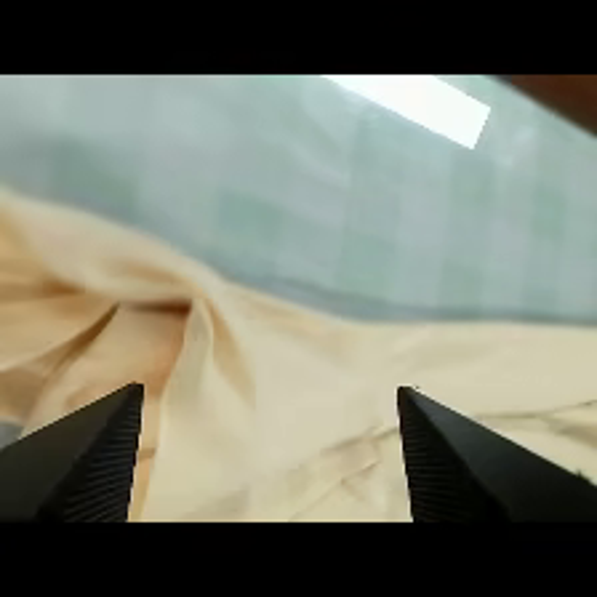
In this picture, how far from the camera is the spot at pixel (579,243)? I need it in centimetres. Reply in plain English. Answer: The camera is separated from the spot at pixel (579,243) by 46.9cm.
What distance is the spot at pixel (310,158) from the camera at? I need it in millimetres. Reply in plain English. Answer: The spot at pixel (310,158) lies at roughly 341mm from the camera.
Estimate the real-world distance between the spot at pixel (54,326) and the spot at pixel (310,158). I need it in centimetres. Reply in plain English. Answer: The Euclidean distance from the spot at pixel (54,326) to the spot at pixel (310,158) measures 15.9cm.
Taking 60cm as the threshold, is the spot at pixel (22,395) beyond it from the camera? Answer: No
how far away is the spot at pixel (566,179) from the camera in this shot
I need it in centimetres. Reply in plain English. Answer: In this image, the depth of the spot at pixel (566,179) is roughly 45.6cm.
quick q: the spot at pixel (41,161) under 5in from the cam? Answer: No
